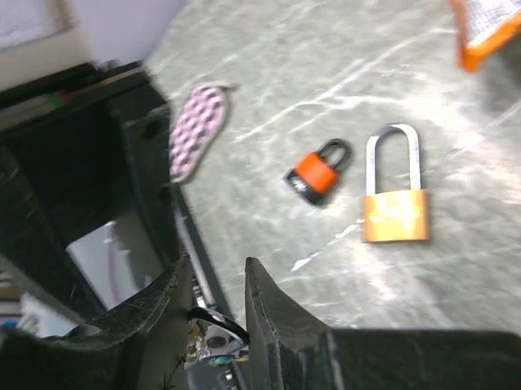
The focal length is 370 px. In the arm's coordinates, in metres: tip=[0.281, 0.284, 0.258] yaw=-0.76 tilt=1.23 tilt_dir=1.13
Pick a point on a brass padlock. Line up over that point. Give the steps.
Brass padlock: pixel (394, 213)
Spot straight below the gripper: (412, 287)
Gap right in the image ≈ -0.003 m
Gap up in the image ≈ 0.065 m
Image right, in the arm's axes = (cos(yaw), sin(yaw)) = (cos(-0.76), sin(-0.76)) = (0.725, -0.689)
Image up, in the arm's axes = (-sin(yaw), cos(yaw)) = (0.689, 0.725)
Move = gap right · image right + gap up · image up = -0.003 · (0.725, -0.689) + 0.065 · (0.689, 0.725) = (0.043, 0.049) m
New position = tip + move = (0.281, 0.284) + (0.043, 0.049) = (0.324, 0.333) m
Length of the move = √(0.043² + 0.049²) = 0.065 m
Lined up before moving (within 0.02 m)? 0.065 ≥ 0.02, so no
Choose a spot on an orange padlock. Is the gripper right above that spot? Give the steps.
Orange padlock: pixel (316, 173)
Spot straight below the gripper: (412, 287)
Gap right in the image ≈ -0.075 m
Gap up in the image ≈ 0.119 m
Image right, in the arm's axes = (cos(yaw), sin(yaw)) = (cos(-0.76), sin(-0.76)) = (0.725, -0.689)
Image up, in the arm's axes = (-sin(yaw), cos(yaw)) = (0.689, 0.725)
Move = gap right · image right + gap up · image up = -0.075 · (0.725, -0.689) + 0.119 · (0.689, 0.725) = (0.028, 0.138) m
New position = tip + move = (0.281, 0.284) + (0.028, 0.138) = (0.309, 0.422) m
Length of the move = √(0.028² + 0.138²) = 0.141 m
Lined up (within 0.02 m)? 0.141 ≥ 0.02, so no
